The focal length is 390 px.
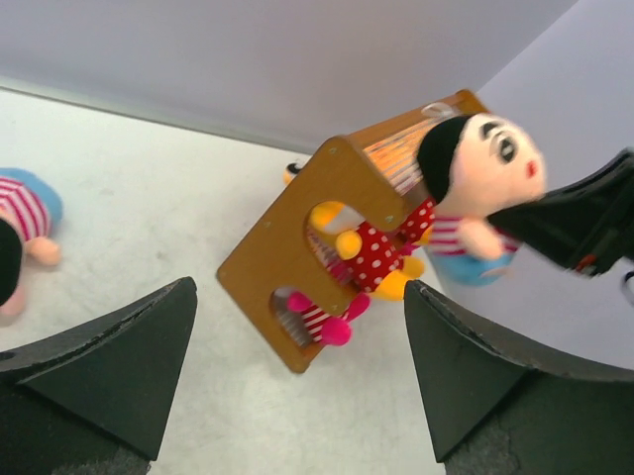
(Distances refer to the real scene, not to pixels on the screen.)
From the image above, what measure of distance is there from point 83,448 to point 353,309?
515 mm

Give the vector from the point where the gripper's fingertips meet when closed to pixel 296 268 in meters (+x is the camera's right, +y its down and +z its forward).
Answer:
(-0.017, 0.015, 0.318)

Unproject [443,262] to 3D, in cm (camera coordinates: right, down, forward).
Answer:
(12.8, 2.1, 38.8)

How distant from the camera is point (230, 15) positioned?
57.1 cm

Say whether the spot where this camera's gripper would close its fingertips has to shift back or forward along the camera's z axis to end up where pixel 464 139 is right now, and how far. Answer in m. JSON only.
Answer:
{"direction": "forward", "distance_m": 0.175}

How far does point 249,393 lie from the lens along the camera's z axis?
1.666ft

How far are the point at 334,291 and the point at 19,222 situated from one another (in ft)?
1.112

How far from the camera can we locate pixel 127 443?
0.096 m

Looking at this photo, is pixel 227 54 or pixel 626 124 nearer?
pixel 227 54

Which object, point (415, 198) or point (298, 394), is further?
point (298, 394)

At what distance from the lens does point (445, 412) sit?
0.338 ft

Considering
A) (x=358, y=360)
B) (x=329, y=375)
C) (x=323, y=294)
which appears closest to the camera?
(x=323, y=294)

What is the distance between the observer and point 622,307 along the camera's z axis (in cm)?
68.6

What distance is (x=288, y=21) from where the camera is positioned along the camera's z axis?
60.5 cm

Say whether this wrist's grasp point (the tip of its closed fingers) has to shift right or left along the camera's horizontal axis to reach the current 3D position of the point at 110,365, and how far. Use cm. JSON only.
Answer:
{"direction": "left", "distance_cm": 4.1}

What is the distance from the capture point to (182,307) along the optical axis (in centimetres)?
13.4

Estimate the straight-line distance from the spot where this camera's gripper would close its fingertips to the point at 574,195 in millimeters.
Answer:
281

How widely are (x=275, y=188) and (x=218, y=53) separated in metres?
0.249

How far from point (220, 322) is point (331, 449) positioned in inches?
9.17

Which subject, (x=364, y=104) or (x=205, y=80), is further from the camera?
(x=364, y=104)

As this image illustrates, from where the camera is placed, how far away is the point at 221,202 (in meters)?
0.650

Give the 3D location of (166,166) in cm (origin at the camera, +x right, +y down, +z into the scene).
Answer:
(-23.8, -12.1, 62.4)

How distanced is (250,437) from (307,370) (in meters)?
0.131

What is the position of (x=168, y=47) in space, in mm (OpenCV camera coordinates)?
(-222, -296, 586)

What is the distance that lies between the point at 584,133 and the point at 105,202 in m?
0.844

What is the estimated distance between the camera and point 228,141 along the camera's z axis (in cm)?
73.7

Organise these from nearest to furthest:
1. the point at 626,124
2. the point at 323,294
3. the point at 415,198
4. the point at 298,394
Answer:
the point at 415,198 < the point at 323,294 < the point at 298,394 < the point at 626,124
